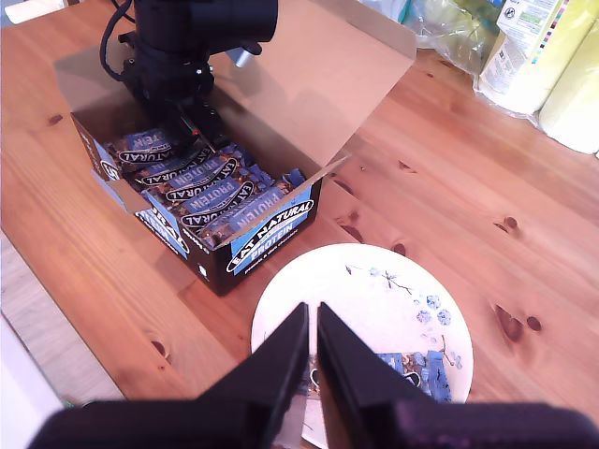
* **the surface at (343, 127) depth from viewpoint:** 17 in.
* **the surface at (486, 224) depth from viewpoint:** 20 in.
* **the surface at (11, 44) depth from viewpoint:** 25 in.
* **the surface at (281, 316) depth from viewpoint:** 16 in.
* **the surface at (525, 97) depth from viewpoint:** 24 in.
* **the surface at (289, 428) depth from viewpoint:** 4 in.
